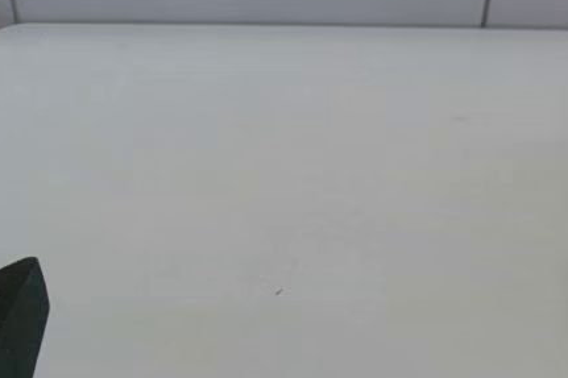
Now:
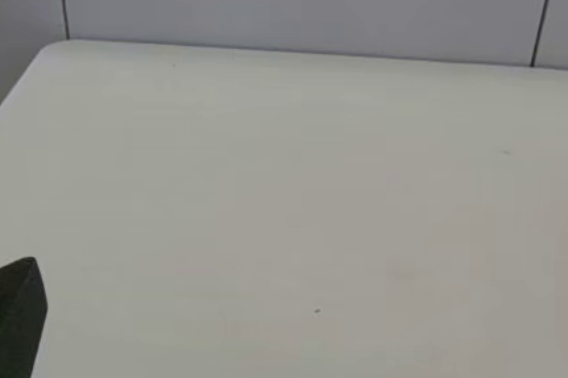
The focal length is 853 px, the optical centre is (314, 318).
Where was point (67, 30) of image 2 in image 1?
[16, 14]
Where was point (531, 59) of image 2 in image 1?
[482, 20]
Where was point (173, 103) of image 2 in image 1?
[127, 86]
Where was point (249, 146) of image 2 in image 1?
[206, 128]
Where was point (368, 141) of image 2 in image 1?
[323, 115]
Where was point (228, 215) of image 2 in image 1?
[188, 200]
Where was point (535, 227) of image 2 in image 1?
[490, 194]
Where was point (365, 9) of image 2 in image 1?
out of view
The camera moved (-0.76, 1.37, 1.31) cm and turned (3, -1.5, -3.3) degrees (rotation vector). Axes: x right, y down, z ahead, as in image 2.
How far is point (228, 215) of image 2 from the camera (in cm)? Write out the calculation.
Match in image 1: (188, 200)
Lens distortion: small
Corrected for the turn = (188, 200) rotated by (-3, 1.5, 3.3) degrees = (217, 239)
Parallax in y = 239 - 215 = 24 px
Pixels from centre = 239 - 318 = -79 px
Depth = (focal length × move down - pixels from centre × move ahead) / parallax = (853 × 1.37 - (-79) × 1.31) / 24 = (1168.61 - (-103.49)) / 24 = 1272.1 / 24 = 53.0 cm
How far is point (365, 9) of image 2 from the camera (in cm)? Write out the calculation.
Match in image 1: out of view, so can't triangulate
Estimated depth ≈ 69.6 cm
